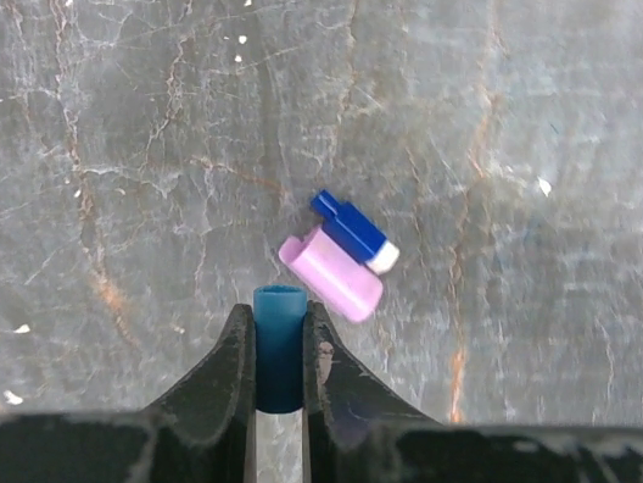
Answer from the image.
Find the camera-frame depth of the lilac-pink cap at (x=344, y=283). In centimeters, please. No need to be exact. 21 cm
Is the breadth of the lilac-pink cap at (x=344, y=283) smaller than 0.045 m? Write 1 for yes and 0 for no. 1
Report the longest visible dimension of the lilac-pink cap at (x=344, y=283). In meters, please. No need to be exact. 0.05 m
